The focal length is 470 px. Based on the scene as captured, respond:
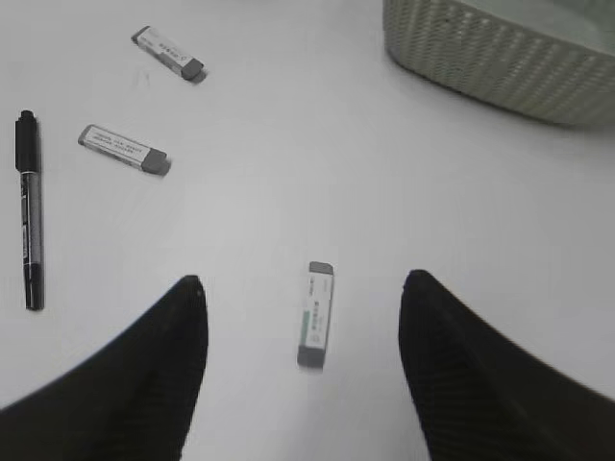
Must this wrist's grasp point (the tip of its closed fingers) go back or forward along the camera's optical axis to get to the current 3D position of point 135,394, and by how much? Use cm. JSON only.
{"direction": "back", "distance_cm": 4.7}

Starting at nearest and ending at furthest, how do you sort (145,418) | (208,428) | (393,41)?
(145,418), (208,428), (393,41)

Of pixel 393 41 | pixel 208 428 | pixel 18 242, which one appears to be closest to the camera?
pixel 208 428

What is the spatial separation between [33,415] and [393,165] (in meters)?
0.292

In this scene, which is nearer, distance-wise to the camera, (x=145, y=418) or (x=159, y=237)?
(x=145, y=418)

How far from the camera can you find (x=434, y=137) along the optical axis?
0.344m

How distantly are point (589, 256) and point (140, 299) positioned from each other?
291mm

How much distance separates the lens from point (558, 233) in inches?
12.66

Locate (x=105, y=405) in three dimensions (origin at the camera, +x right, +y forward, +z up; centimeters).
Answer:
(-2.9, 6.7, -2.7)

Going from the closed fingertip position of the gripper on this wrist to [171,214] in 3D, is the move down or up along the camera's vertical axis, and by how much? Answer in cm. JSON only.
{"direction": "up", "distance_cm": 2.4}

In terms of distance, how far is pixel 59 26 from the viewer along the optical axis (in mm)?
358

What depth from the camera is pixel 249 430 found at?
0.265 m

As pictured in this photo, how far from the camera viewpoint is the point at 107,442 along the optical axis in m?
0.063

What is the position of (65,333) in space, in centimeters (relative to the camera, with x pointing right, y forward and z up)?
(-14.2, 27.7, -7.1)

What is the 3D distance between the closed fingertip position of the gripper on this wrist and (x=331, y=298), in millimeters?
172

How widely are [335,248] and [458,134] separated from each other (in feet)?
0.419

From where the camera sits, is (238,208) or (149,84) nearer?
(238,208)

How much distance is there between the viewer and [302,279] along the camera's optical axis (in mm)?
299

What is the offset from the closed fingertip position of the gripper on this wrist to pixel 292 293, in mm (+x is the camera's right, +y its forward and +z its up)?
(-9, 174, -25)

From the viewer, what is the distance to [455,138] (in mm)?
344

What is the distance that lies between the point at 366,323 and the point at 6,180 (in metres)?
0.250

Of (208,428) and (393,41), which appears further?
(393,41)

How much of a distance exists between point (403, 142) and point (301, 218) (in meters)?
0.095

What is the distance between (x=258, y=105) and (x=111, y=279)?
0.510 ft

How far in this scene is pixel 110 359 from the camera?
3.16 inches

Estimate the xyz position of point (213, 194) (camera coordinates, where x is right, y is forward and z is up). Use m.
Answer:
(-0.064, 0.316, 0.012)

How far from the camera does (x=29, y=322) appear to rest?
278 mm
